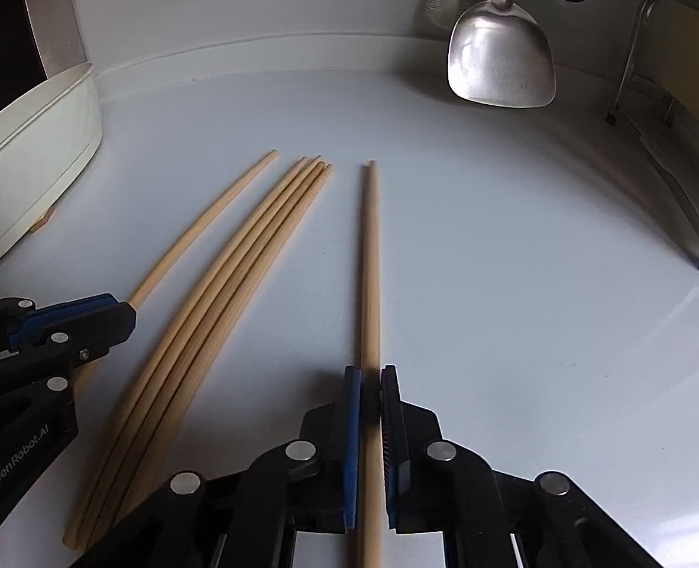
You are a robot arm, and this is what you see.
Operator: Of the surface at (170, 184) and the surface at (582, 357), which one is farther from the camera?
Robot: surface at (170, 184)
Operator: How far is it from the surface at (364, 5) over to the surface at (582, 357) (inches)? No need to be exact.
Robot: 14
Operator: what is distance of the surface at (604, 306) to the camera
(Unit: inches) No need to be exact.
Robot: 6
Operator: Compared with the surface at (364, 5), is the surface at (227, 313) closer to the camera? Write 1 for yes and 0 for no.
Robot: 1
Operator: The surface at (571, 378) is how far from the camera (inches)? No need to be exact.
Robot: 5
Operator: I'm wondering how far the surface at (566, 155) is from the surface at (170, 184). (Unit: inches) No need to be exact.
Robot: 11
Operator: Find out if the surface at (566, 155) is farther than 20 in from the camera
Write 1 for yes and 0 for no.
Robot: 0
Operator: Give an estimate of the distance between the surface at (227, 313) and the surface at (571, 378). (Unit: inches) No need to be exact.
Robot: 6
